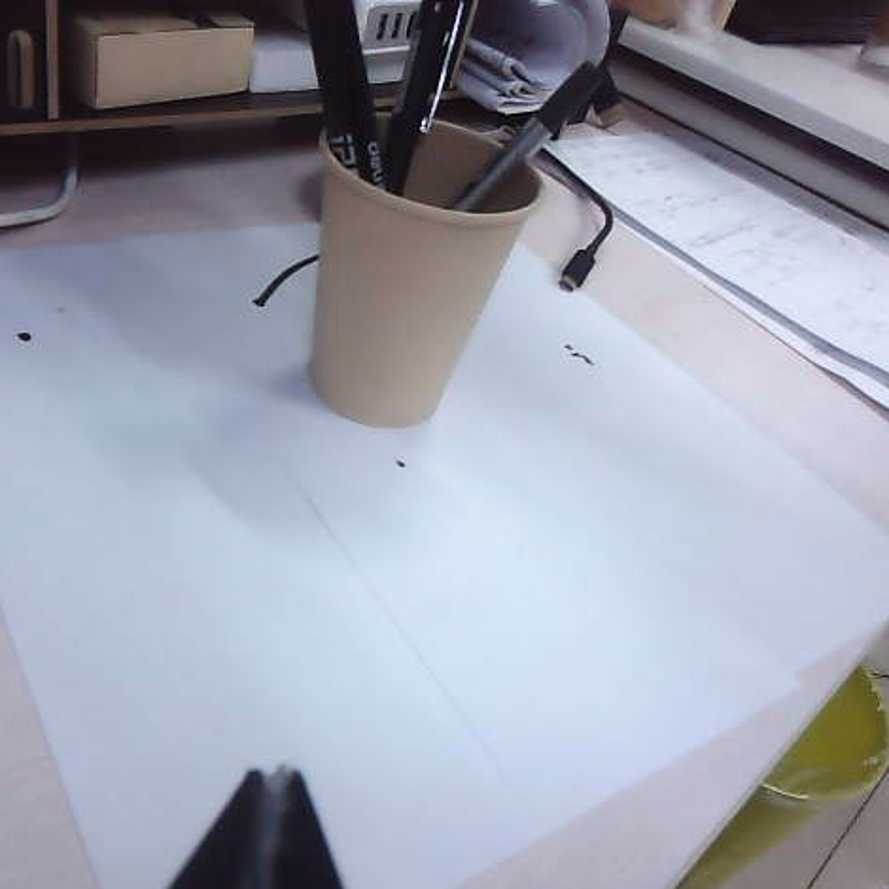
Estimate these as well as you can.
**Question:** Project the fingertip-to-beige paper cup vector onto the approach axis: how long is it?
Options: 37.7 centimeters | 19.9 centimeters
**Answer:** 19.9 centimeters

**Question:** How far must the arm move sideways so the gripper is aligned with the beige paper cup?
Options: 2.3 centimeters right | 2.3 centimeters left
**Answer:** 2.3 centimeters right

